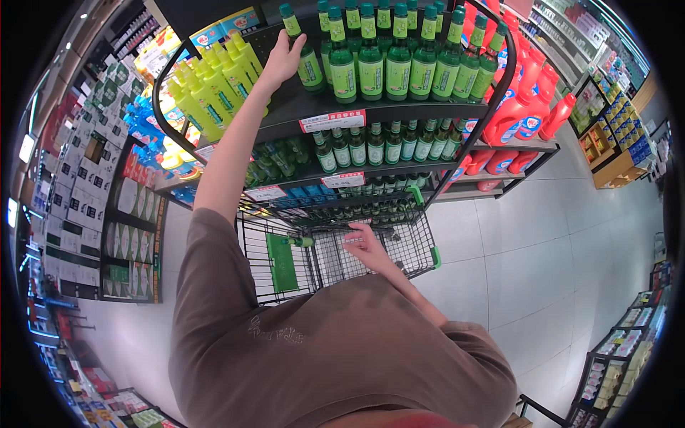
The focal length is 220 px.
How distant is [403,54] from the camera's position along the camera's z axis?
0.32 meters

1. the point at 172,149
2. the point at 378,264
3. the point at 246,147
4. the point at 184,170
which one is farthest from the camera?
the point at 184,170

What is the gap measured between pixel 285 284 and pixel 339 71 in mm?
824

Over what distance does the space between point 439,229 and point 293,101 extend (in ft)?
4.65

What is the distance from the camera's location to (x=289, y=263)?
3.187 feet

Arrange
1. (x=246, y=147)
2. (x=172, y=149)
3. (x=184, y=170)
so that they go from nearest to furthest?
(x=246, y=147)
(x=172, y=149)
(x=184, y=170)

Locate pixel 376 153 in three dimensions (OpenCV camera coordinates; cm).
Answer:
(9.3, -17.5, 64.0)

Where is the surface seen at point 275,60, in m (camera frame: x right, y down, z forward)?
(-0.118, -0.258, 0.296)

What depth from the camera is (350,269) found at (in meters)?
1.14

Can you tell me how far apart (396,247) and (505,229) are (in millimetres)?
1062

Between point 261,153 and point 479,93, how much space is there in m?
0.61

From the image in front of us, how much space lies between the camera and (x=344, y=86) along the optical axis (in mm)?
396

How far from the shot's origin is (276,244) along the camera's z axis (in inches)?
36.00

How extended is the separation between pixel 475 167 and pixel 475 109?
63.1 cm

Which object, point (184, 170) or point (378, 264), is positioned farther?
point (184, 170)

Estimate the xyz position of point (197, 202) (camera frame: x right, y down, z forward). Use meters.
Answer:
(-0.225, -0.014, 0.282)

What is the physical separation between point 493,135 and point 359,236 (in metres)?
0.69

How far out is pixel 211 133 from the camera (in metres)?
0.44

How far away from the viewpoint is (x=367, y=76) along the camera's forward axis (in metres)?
0.38

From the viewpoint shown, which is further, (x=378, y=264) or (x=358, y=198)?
(x=358, y=198)

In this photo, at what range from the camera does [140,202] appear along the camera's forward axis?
4.500 feet

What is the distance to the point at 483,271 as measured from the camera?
1310mm
